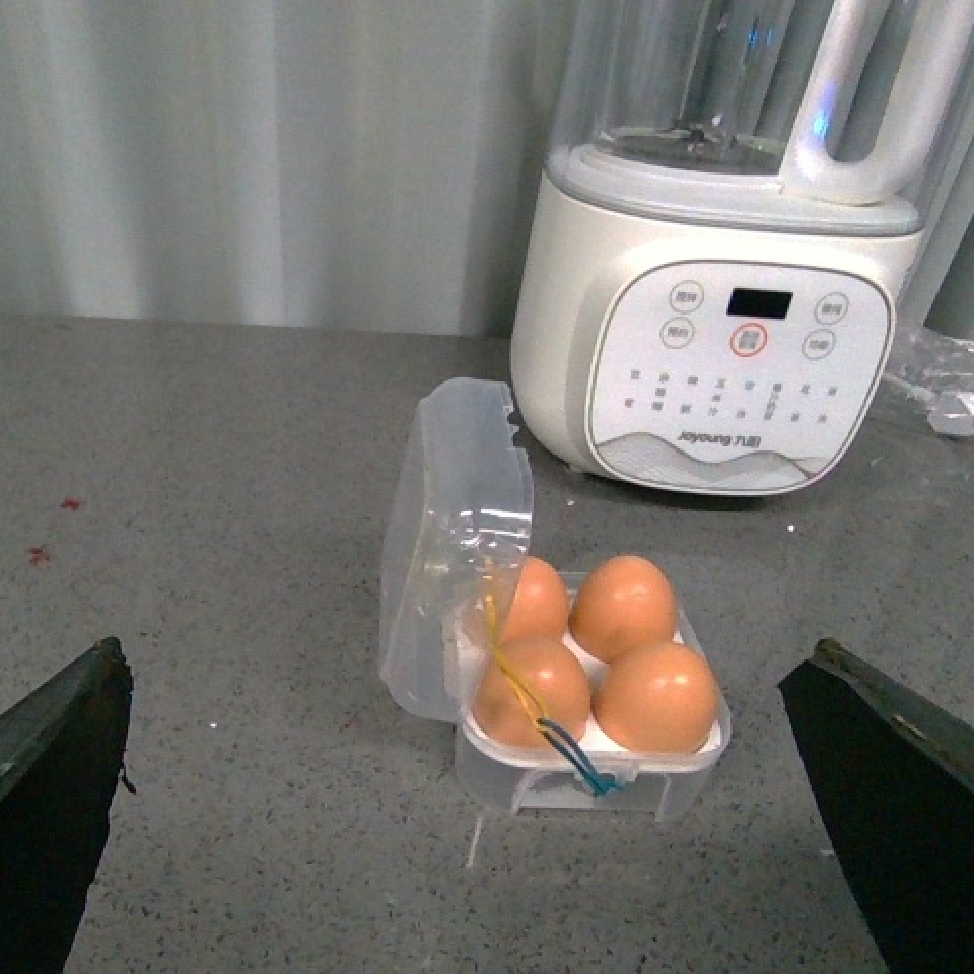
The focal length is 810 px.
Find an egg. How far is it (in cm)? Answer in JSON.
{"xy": [656, 699], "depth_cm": 27.1}
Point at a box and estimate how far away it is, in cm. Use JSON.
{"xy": [457, 538], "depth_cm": 22.7}
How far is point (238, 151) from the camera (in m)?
0.628
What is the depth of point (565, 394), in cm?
45.3
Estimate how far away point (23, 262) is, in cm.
69.2
